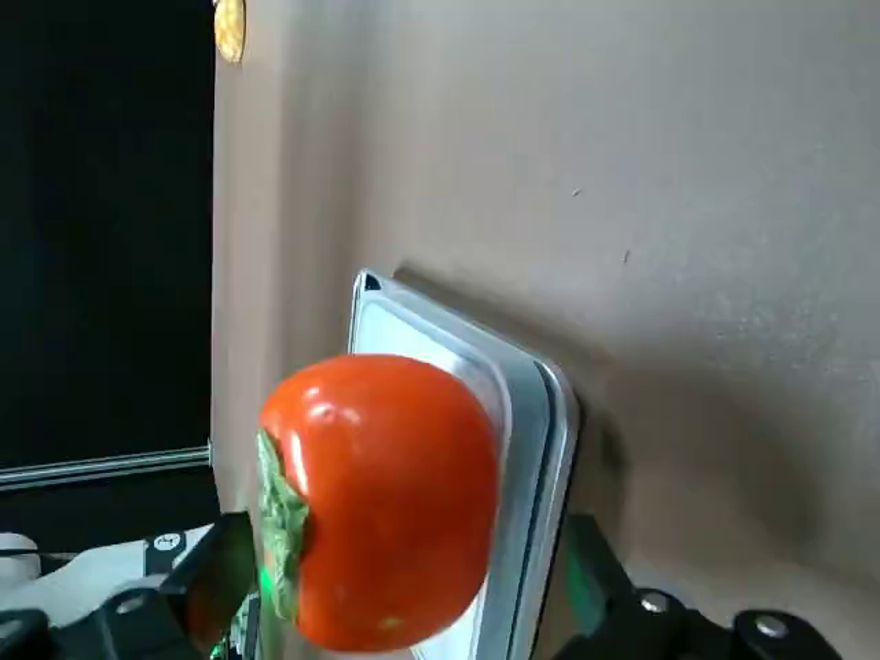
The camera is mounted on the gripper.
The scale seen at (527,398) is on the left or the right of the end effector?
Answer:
right
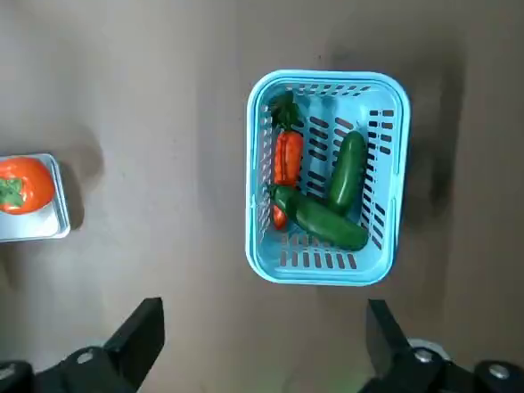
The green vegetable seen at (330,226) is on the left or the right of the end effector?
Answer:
right
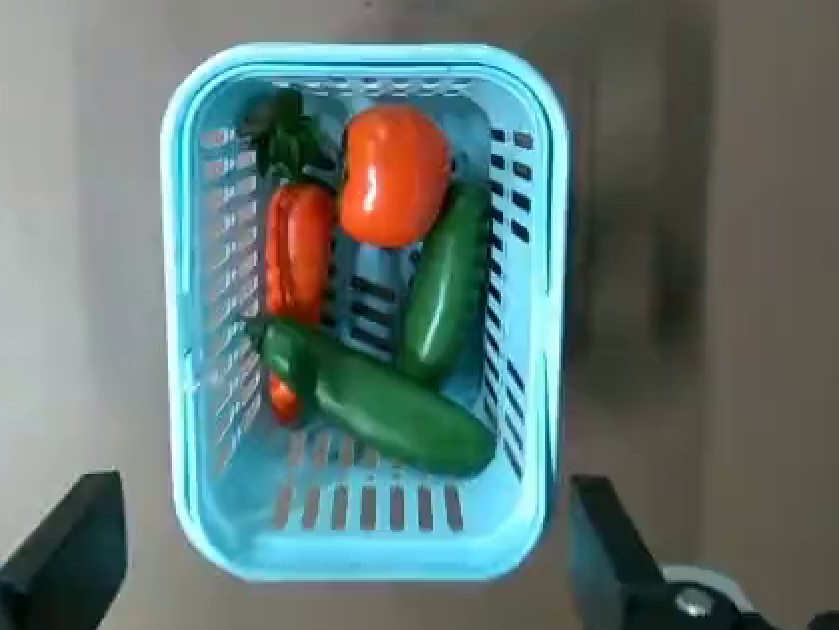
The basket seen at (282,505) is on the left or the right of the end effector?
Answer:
left
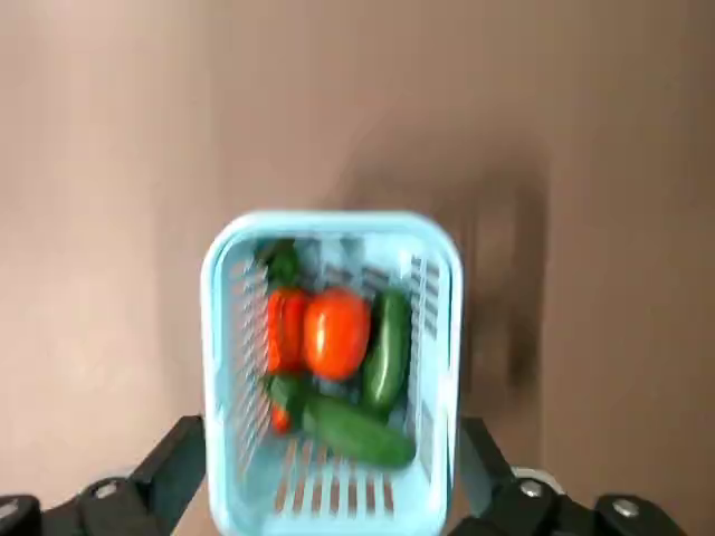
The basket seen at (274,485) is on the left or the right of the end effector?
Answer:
left
